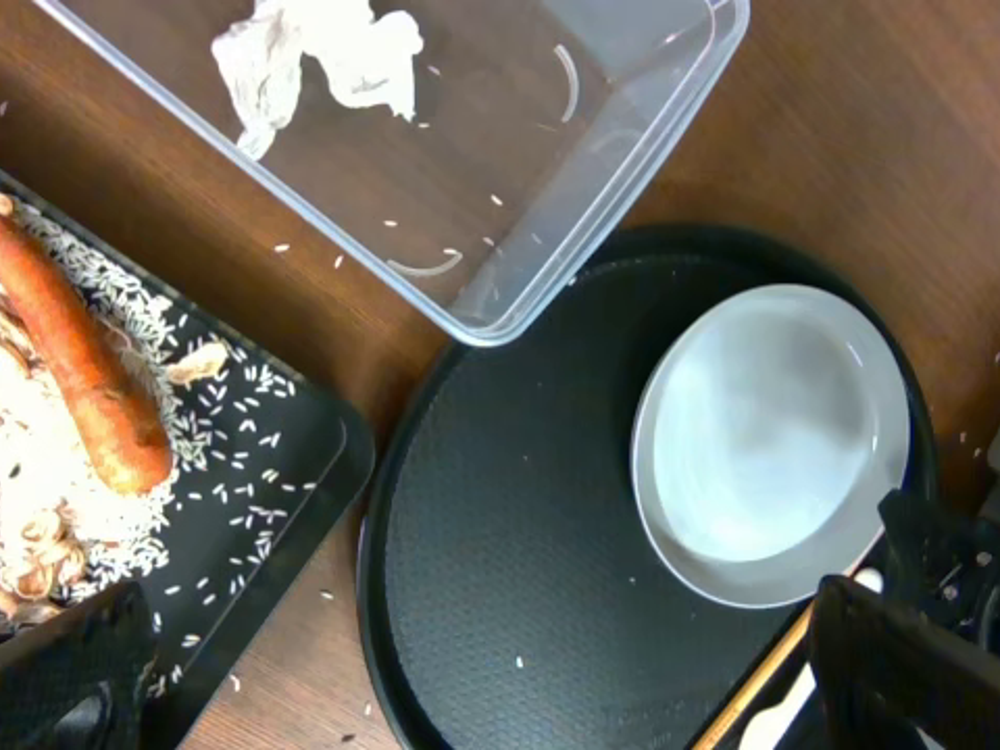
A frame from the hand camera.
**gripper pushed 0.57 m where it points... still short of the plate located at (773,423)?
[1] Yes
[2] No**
2

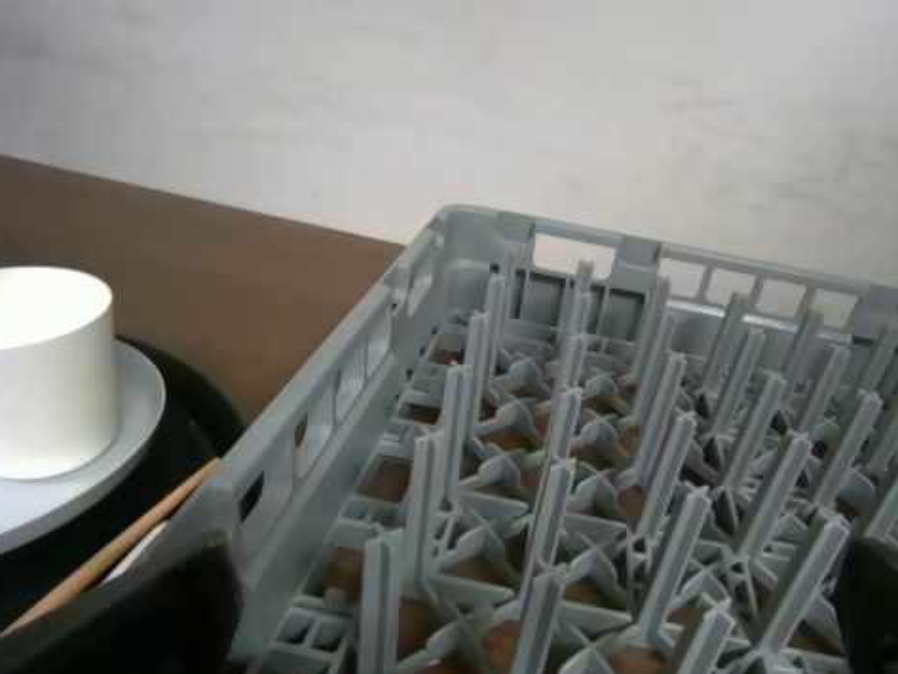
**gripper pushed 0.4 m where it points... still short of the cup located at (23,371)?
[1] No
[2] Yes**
1

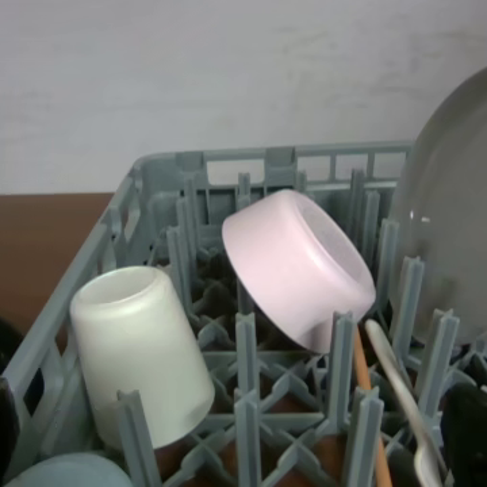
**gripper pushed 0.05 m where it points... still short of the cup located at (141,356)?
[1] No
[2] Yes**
2

